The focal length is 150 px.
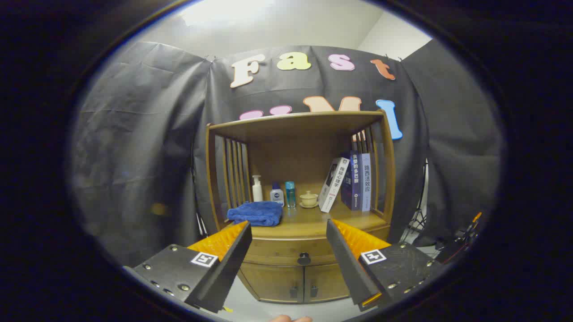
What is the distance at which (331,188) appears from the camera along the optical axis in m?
0.550

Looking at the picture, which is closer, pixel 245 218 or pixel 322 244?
pixel 322 244

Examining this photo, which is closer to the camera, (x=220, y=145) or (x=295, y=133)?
(x=295, y=133)

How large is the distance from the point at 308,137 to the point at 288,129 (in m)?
0.218

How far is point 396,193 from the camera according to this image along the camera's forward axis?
746mm

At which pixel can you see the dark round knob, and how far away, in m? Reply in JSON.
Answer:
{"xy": [304, 258], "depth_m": 0.344}

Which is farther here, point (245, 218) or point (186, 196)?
point (186, 196)

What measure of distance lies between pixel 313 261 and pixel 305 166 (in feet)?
1.653

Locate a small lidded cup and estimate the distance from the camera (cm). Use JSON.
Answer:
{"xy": [309, 199], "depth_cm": 61.2}

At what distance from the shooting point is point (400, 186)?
0.741 metres

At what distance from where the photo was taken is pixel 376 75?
29.39 inches

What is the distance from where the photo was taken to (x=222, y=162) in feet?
2.625

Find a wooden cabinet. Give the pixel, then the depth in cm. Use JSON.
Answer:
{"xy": [298, 214], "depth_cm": 55.8}

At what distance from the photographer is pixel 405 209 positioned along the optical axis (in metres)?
0.742

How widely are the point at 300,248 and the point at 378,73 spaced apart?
136.2cm

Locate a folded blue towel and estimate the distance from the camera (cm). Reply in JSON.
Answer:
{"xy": [256, 213], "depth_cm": 45.4}

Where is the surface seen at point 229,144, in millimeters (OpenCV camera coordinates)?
(-239, -103, 550)

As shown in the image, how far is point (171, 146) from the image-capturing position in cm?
58.6

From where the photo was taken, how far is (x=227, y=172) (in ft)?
1.650

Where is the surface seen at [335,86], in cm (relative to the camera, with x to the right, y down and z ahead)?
(29.6, -59.8, 77.2)

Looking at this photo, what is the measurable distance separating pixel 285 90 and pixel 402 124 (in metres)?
0.821
